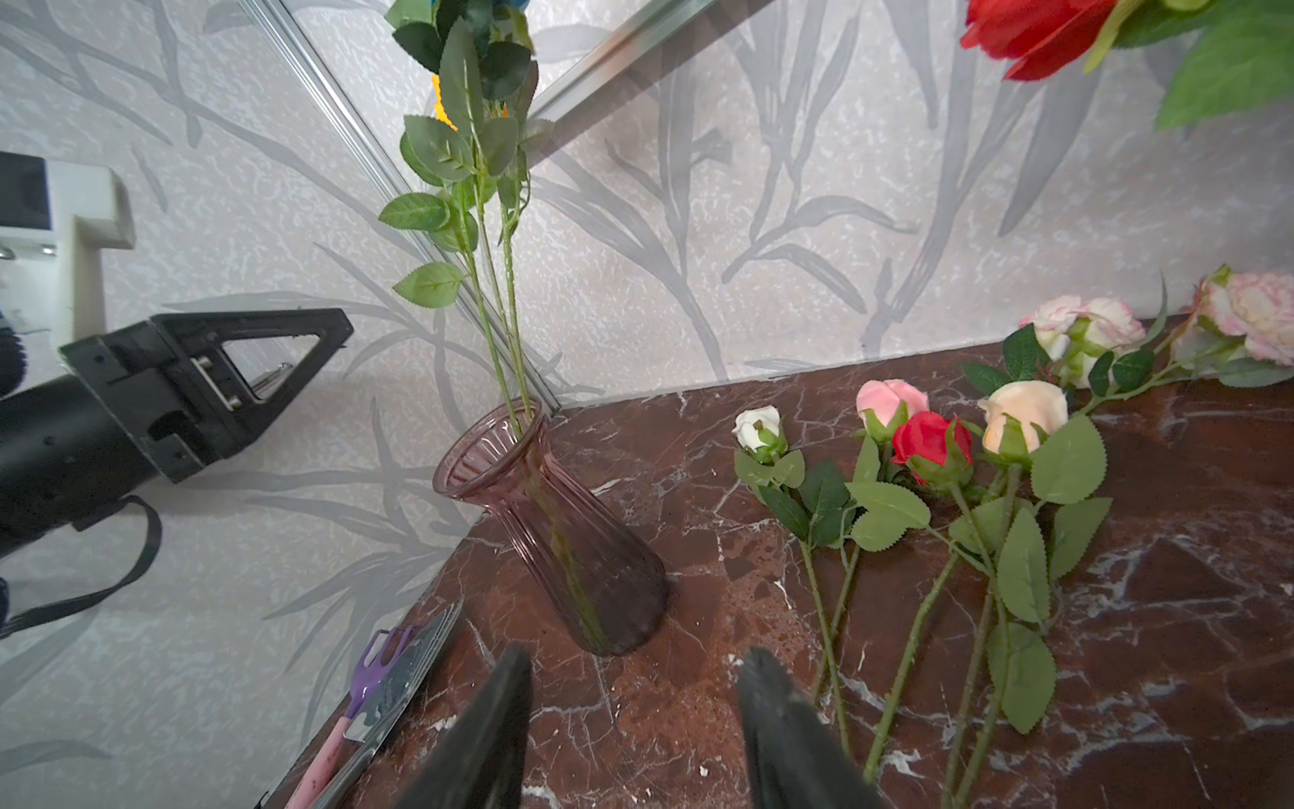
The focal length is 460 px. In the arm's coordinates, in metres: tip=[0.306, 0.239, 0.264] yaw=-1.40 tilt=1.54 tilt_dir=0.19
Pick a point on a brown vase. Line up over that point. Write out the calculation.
Brown vase: pixel (561, 532)
Spot straight below the gripper: below the image
Offset right in the image ≈ -0.123 m
Offset up in the image ≈ 0.210 m
Image right, in the arm's axes = (cos(yaw), sin(yaw)) = (cos(-1.40), sin(-1.40)) = (0.170, -0.985)
Image up, in the arm's axes = (-sin(yaw), cos(yaw)) = (0.985, 0.170)
Move = offset right × image right + offset up × image up = -0.123 × (0.170, -0.985) + 0.210 × (0.985, 0.170) = (0.186, 0.157) m
New position = tip + move = (0.306, 0.239) + (0.186, 0.157) = (0.492, 0.396) m
Distance to move = √(0.186² + 0.157²) = 0.243 m
Lined up to begin with (within 0.02 m)? 0.243 ≥ 0.02, so no
